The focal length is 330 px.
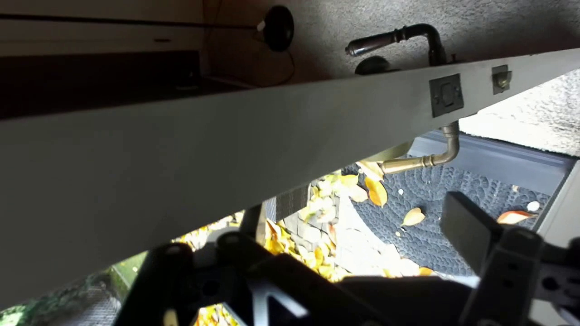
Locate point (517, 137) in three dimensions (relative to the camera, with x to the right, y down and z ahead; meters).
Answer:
(0.769, -0.094, 1.137)

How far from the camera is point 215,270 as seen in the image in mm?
111

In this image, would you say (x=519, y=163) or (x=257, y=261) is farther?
(x=519, y=163)

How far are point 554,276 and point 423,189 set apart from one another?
148.8 cm

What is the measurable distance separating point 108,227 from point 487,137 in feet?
4.46

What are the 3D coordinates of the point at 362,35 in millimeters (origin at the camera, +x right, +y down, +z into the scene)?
(295, -547, 1404)

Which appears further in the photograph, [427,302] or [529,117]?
[529,117]

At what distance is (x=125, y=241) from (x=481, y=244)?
0.412ft

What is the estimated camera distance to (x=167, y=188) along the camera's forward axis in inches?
4.08

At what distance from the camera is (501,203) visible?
1271 millimetres

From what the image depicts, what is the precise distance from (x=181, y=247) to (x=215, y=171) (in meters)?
0.03

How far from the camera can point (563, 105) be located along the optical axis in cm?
102.2

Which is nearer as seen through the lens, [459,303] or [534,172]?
[459,303]

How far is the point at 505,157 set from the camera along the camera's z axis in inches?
47.10

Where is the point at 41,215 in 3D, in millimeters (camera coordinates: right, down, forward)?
(-62, 12, 83)

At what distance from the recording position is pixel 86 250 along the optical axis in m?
0.09

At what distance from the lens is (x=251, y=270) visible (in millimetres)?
94

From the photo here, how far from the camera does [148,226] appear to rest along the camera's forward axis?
10.1 centimetres

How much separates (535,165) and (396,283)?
1.32 meters

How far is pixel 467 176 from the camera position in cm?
133.1

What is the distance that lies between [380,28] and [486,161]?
66.1 cm
